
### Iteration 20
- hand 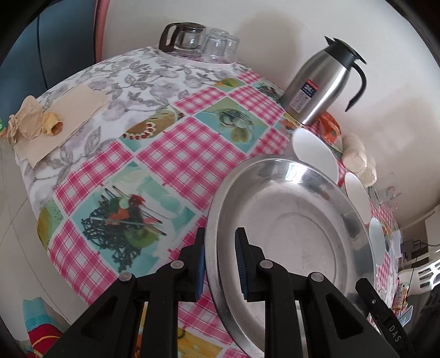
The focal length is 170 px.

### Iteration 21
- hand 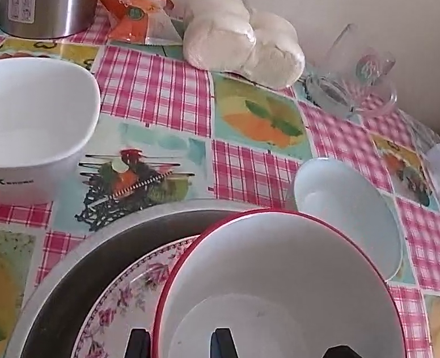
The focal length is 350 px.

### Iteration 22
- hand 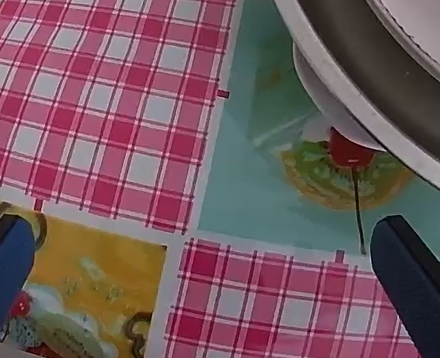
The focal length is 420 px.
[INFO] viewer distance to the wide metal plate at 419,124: 135 mm.
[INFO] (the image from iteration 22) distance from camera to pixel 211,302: 160 mm.
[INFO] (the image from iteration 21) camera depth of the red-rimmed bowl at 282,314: 167 mm.
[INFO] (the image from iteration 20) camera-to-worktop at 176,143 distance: 242 mm.
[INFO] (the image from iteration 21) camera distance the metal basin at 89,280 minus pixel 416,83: -461 mm.
